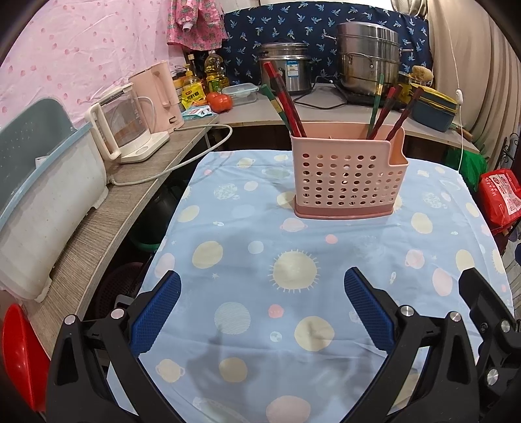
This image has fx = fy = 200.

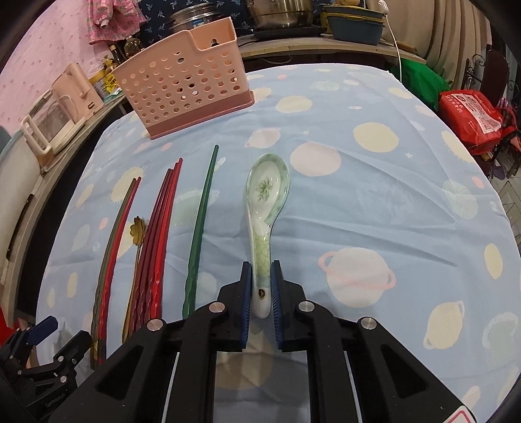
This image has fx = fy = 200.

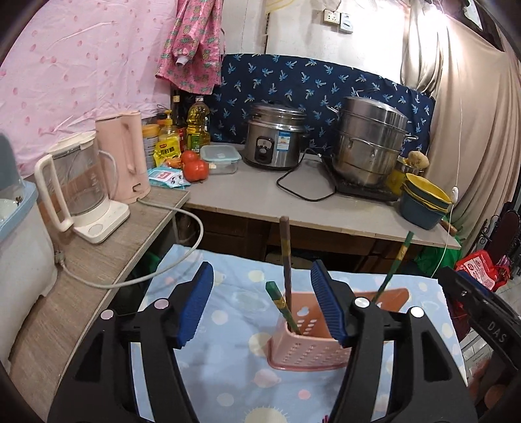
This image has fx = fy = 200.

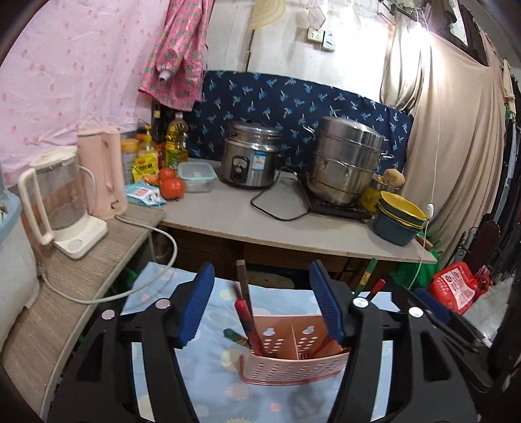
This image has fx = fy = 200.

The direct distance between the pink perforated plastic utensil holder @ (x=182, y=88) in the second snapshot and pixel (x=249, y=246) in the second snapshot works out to 24.0 centimetres.
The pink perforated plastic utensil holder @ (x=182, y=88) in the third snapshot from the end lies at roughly 22.4 centimetres from the camera.
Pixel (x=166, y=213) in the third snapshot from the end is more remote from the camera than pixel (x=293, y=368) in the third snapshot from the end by 8.4 centimetres.
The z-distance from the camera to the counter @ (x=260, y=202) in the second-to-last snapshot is 60.4 centimetres.
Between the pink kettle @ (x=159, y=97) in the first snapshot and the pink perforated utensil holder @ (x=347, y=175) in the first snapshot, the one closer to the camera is the pink perforated utensil holder.
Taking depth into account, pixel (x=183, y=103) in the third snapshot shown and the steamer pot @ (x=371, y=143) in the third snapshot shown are 95.1 centimetres apart.
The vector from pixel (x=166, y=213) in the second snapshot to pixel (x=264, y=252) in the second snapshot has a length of 10.7 centimetres.
